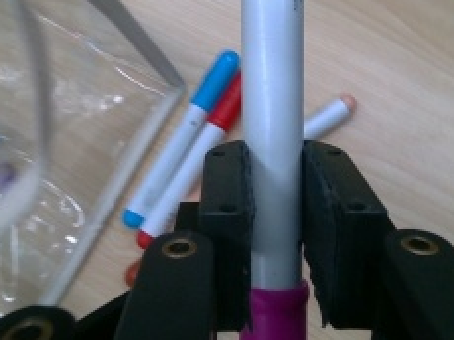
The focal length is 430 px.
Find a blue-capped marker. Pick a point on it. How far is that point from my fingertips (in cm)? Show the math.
Where the fingertips would meet: at (270, 171), depth: about 11.2 cm
Blue-capped marker: at (224, 70), depth: about 29.0 cm
Forward = object depth - fingertip depth = 29.0 - 11.2 = 17.8 cm
Right of the fingertips: about -1.7 cm
Down from the fingertips: about -5.8 cm
Total distance = sqrt(forward^2 + right^2 + down^2) = sqrt(17.8^2 + (-1.7)^2 + (-5.8)^2) = 18.8 cm
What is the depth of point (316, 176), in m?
0.090
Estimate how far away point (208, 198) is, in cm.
8.2
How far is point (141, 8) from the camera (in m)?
0.327
